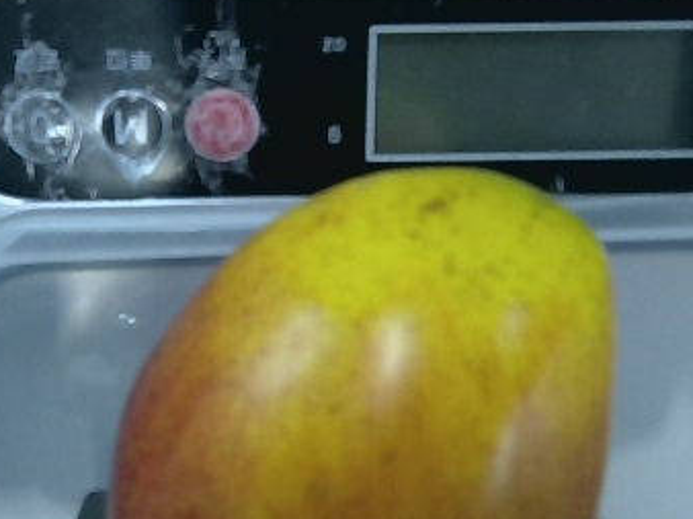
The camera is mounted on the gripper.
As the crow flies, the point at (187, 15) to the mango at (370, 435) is 79 millimetres.
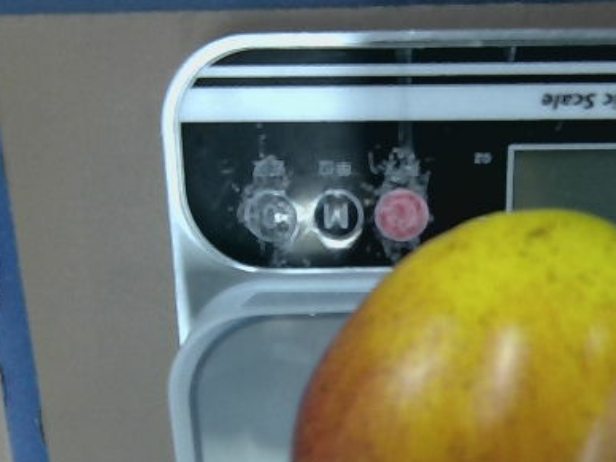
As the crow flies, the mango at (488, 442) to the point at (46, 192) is 127 millimetres.
